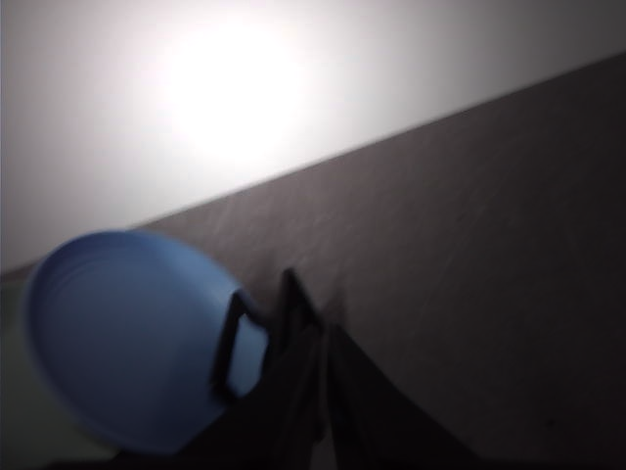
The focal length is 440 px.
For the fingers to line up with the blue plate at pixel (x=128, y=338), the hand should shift 15.1 cm left.
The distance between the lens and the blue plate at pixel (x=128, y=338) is 34.6 cm.
